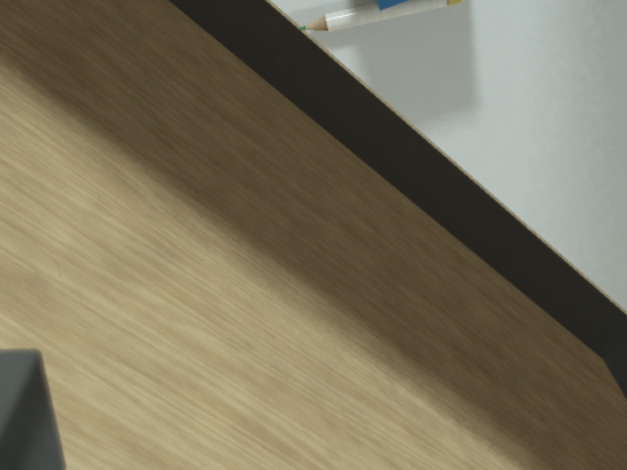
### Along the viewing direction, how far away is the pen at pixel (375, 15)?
14.6 in.

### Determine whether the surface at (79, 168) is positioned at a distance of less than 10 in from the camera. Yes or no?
No.

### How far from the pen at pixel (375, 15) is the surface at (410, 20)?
0.9 in.

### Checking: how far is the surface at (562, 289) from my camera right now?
55.0 in.

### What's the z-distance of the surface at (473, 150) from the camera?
16.6 in.

